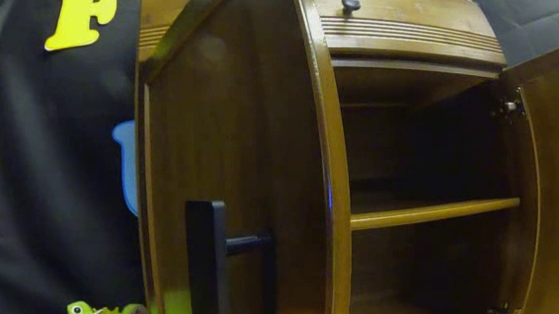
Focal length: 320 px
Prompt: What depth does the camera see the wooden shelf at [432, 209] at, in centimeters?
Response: 41.4

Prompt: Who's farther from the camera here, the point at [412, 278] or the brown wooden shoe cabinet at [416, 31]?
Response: point at [412, 278]

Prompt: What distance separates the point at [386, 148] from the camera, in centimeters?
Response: 80.4

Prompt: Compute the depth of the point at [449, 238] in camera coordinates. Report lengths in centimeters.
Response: 59.9

